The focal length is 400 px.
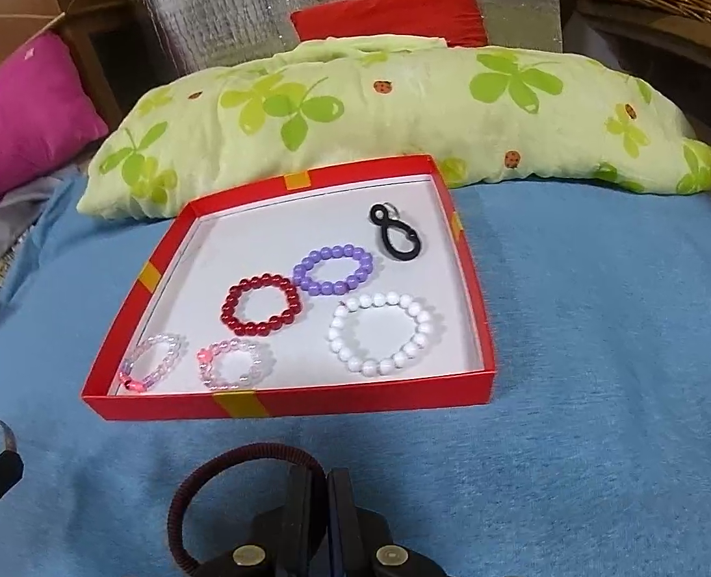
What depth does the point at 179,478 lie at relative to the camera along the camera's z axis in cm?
19.8

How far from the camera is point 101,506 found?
0.187 m

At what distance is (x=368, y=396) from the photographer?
202 millimetres

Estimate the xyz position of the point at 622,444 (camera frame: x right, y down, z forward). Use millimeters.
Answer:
(150, 75, 171)

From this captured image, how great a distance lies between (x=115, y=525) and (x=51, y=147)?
2.582ft

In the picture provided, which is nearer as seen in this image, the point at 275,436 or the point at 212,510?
the point at 212,510

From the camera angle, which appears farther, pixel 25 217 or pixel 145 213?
pixel 25 217

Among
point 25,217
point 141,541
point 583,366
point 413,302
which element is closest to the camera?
point 141,541

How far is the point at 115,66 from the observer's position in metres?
0.786

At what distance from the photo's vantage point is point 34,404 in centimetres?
26.8

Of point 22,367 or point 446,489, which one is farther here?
point 22,367

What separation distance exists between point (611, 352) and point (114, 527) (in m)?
0.334

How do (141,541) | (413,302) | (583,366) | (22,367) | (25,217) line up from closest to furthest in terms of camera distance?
(141,541)
(583,366)
(413,302)
(22,367)
(25,217)

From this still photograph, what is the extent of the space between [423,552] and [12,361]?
46.2cm

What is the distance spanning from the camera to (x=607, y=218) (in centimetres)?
33.2

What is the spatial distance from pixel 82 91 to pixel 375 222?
30.33 inches

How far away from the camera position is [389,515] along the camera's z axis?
168mm

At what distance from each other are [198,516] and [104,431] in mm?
112

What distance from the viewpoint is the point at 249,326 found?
0.270 metres

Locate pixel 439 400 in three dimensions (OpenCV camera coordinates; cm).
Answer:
(4.6, 5.9, 20.5)

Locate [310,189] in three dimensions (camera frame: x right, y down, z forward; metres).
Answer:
(-0.045, -0.106, 0.414)

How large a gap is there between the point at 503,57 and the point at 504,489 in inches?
16.60

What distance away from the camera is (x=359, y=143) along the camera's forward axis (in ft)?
1.302
